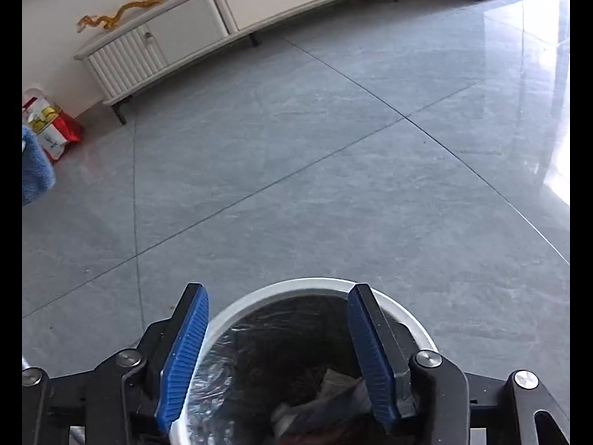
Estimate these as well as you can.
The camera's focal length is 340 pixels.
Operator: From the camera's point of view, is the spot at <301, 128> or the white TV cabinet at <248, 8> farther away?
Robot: The white TV cabinet at <248, 8>, I'd say.
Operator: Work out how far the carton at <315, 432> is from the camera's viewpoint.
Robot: 13.1 inches, roughly.
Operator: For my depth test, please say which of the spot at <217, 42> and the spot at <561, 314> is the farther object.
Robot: The spot at <217, 42>, it's more distant.
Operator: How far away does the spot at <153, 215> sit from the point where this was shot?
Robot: About 35.2 inches.
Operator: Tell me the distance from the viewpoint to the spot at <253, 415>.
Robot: 13.7 inches, roughly.
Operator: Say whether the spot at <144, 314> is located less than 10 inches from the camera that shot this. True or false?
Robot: False
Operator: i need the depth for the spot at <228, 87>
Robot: About 49.9 inches from the camera.
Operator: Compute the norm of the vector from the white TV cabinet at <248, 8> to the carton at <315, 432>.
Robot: 59.4 inches
